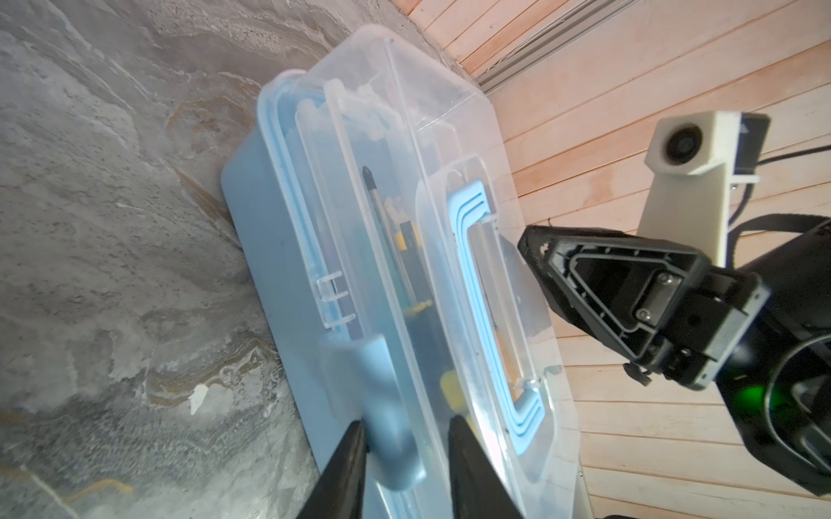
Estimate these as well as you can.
Input: I want to know the distance between the gripper fingertips and the blue latch @ x=382, y=395. Reply in plain English.
Output: Measured at the fingertips, my distance to the blue latch @ x=382, y=395 is 1.4 cm.
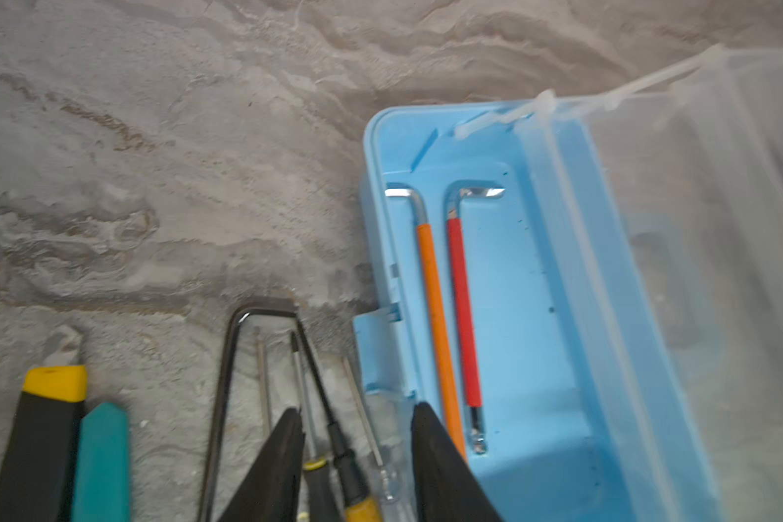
Input: I want to know the distance between the gripper fingertips and the orange hex key @ x=436, y=314. Reply in plain English.
Output: Measured at the fingertips, my distance to the orange hex key @ x=436, y=314 is 15.7 cm.
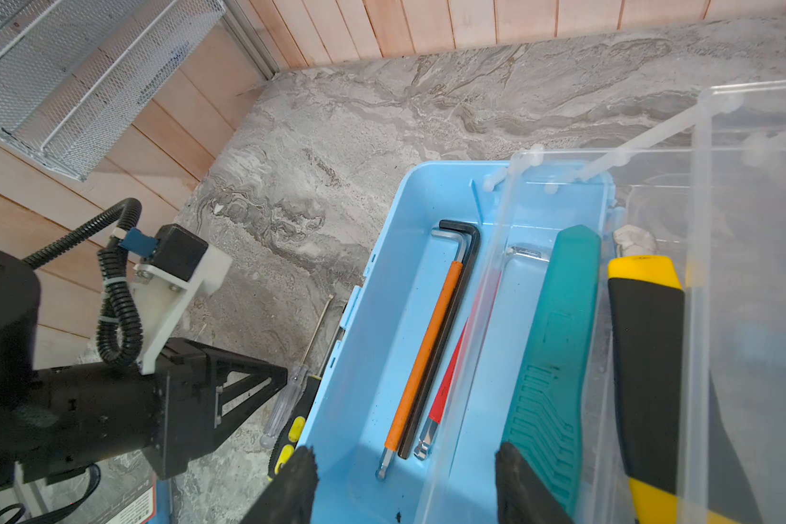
Input: I want to know the distance between the gripper fingertips and the open tool kit @ x=389, y=277. Reply in plain English.
Output: Measured at the fingertips, my distance to the open tool kit @ x=389, y=277 is 18.2 cm.
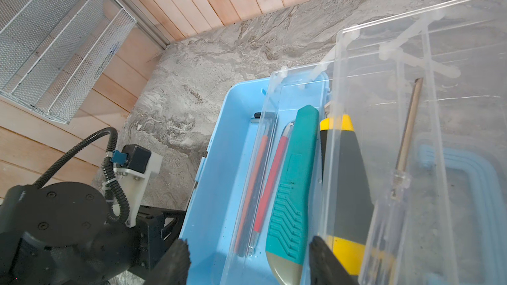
Input: I want to know the distance between the gripper fingertips and the blue handle @ x=494, y=227. Reply in plain English.
Output: Measured at the fingertips, my distance to the blue handle @ x=494, y=227 is 23.0 cm.
